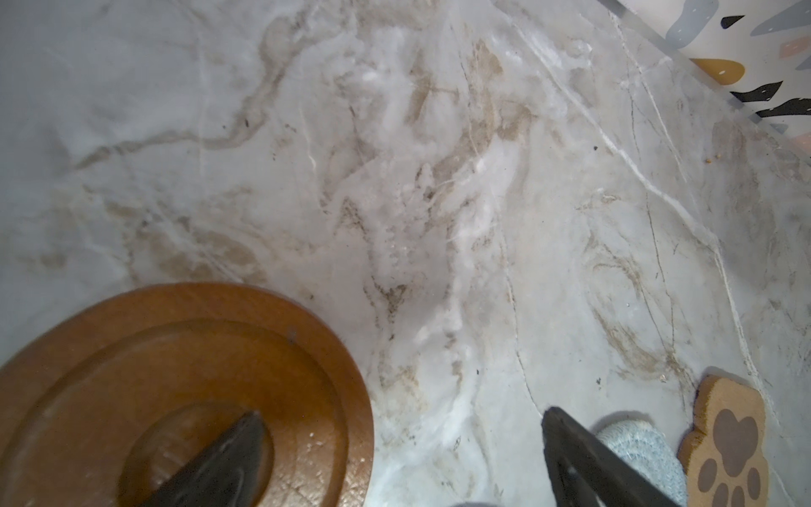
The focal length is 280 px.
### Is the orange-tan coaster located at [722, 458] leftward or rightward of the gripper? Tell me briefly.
Easy: right.

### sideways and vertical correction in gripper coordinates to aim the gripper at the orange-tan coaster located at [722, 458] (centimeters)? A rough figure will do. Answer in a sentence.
Shift 24 centimetres right and 12 centimetres down.

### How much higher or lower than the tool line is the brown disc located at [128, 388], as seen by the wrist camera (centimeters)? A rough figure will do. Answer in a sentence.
That's 2 centimetres up, gripper frame.

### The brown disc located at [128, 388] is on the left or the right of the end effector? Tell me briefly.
Hmm, left.

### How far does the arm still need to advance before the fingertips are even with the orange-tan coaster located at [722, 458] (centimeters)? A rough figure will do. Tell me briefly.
Close to 6 centimetres.

